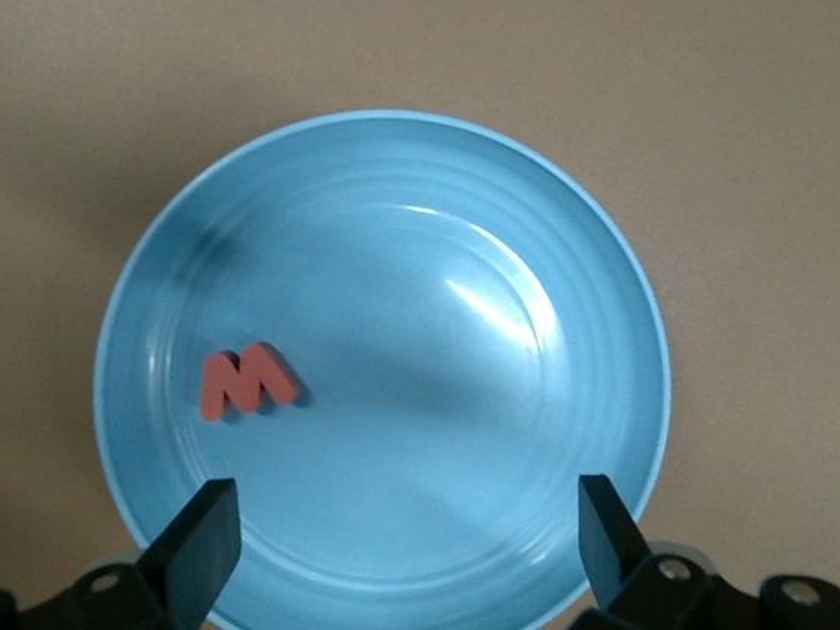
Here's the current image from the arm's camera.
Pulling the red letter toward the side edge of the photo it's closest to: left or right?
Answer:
left
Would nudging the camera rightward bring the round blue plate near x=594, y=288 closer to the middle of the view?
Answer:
yes
